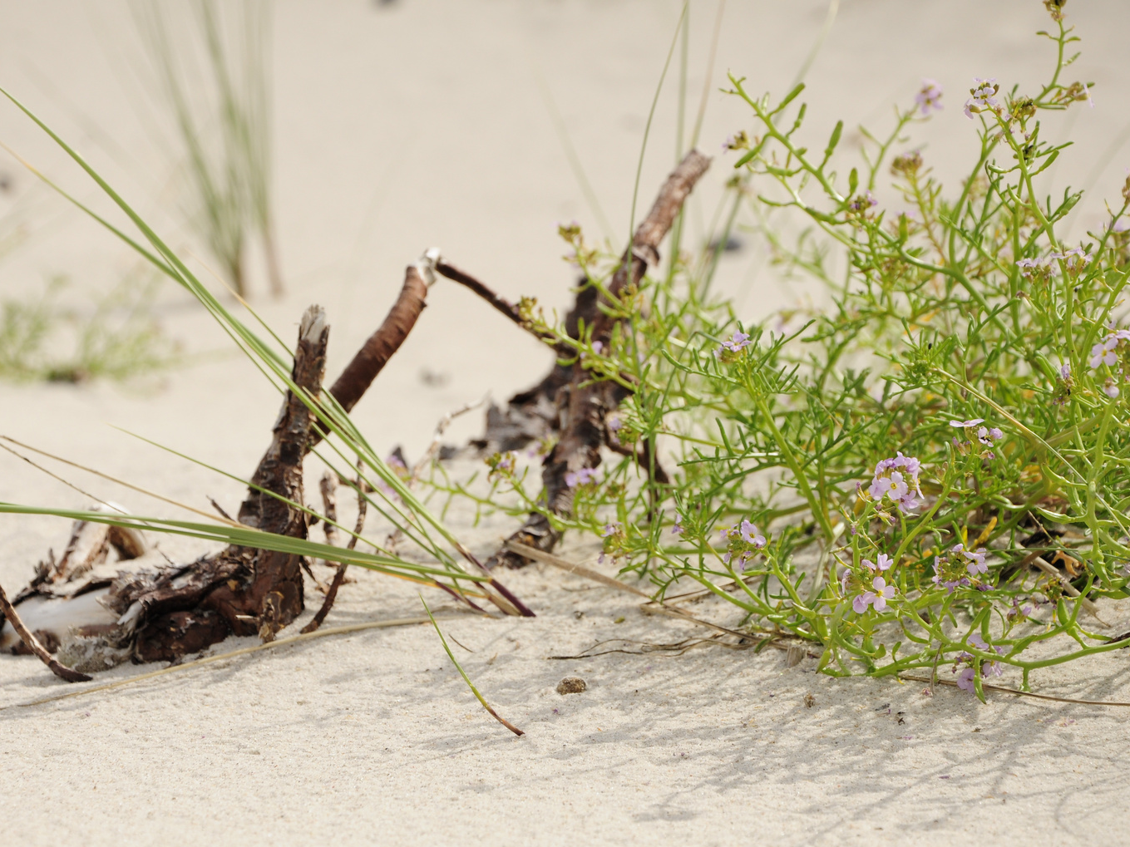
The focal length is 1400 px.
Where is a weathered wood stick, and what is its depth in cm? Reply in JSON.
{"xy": [579, 381], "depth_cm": 56.6}
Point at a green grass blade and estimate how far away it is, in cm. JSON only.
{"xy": [463, 672], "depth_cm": 42.3}
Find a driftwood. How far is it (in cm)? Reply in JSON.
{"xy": [212, 583], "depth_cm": 48.0}
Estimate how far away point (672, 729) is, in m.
0.42
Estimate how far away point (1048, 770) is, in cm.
39.3
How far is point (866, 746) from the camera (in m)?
0.41
